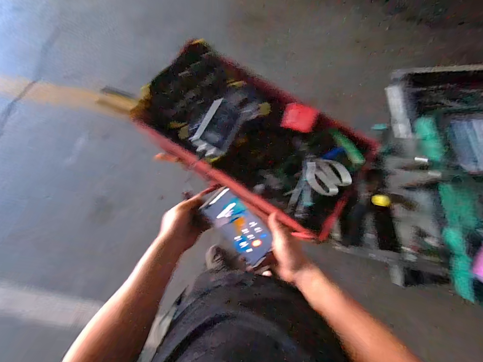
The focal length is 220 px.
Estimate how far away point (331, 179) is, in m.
0.612
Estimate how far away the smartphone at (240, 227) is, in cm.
45.5
